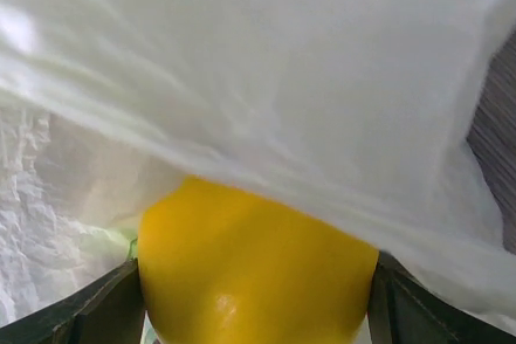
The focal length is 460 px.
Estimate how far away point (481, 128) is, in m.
0.20
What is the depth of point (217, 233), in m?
0.12
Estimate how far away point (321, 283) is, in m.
0.12
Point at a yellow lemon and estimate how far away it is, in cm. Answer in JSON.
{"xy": [258, 288], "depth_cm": 11.7}
